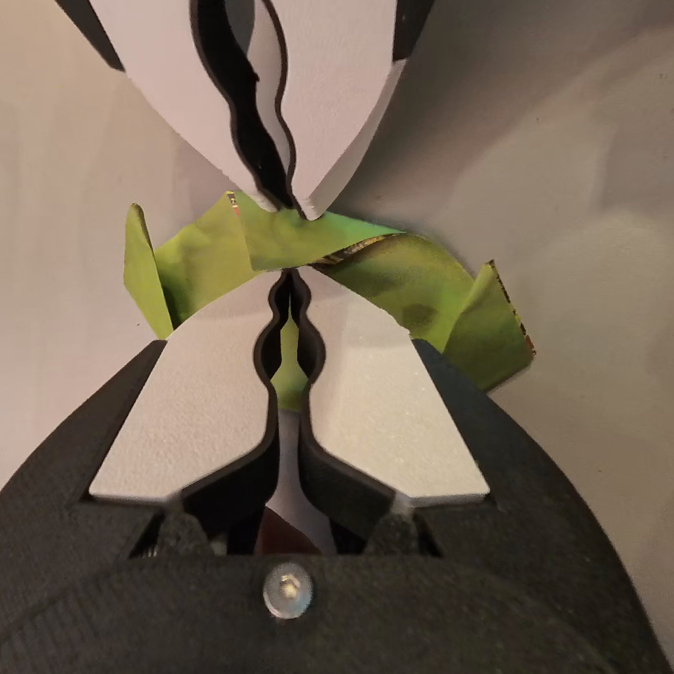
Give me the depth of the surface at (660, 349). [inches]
5 inches
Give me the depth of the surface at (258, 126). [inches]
4 inches
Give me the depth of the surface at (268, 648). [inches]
2 inches
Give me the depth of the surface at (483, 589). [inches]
2 inches
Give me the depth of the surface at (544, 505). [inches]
3 inches
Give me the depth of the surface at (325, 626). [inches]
2 inches
